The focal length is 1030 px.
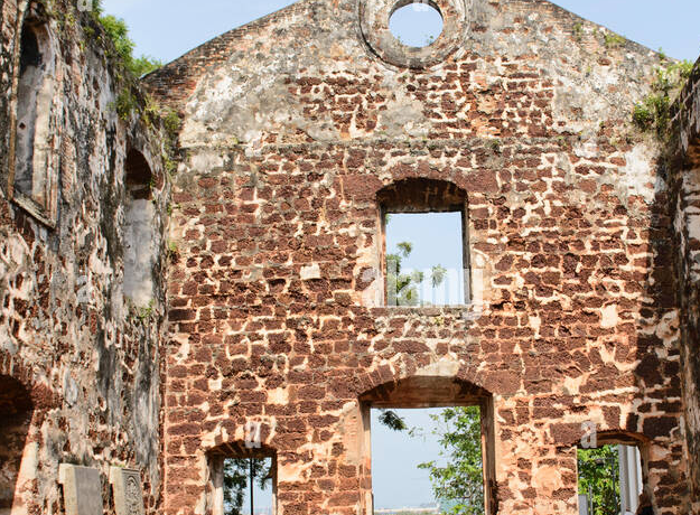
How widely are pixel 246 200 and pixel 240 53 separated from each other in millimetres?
2045

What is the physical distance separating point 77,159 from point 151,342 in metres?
2.91

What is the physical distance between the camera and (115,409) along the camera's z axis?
10.8 m

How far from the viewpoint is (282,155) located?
44.4 feet

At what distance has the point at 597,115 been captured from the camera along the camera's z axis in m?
13.4

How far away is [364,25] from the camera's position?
14.0 metres

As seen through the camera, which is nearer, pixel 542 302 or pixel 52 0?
pixel 52 0

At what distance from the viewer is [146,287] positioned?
12430mm

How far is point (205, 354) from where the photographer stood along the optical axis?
42.6 feet

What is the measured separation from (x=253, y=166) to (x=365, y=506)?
180 inches

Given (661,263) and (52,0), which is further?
(661,263)

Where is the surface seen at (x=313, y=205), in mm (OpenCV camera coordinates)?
(-459, -653, 13327)

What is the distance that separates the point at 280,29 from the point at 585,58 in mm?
4035

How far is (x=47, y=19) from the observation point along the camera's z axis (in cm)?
957

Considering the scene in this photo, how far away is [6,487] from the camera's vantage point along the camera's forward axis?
839 centimetres

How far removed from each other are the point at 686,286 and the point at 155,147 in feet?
22.0

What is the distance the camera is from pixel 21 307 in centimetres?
856

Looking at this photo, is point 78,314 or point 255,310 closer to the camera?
point 78,314

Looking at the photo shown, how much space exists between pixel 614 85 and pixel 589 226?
1.95 meters

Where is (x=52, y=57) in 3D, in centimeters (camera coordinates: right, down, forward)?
(-264, -176, 960)

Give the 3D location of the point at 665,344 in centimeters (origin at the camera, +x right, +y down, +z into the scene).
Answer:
(392, 107, 1256)
